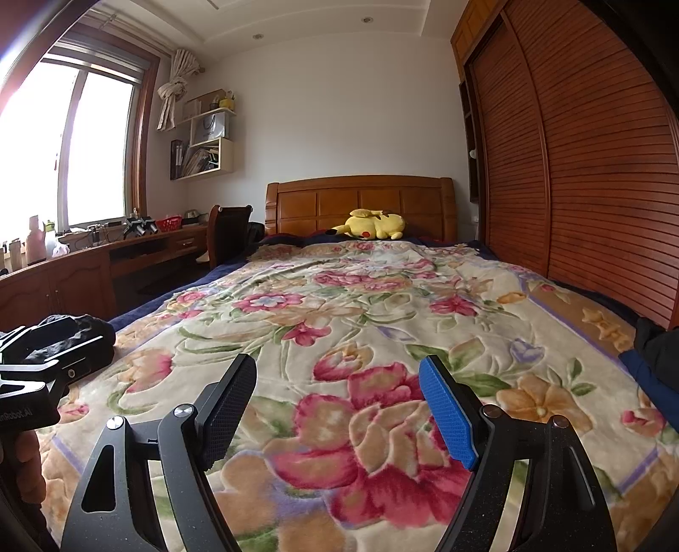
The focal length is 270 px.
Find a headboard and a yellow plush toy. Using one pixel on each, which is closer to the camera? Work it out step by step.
Headboard: pixel (300, 207), depth ≈ 186.1 cm
Yellow plush toy: pixel (368, 225), depth ≈ 161.7 cm
Depths: 161.7 < 186.1
Answer: yellow plush toy
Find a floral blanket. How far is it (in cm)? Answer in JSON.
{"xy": [338, 460], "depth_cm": 24.1}
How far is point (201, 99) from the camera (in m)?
1.65
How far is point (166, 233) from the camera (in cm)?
136.4
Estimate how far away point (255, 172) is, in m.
1.91
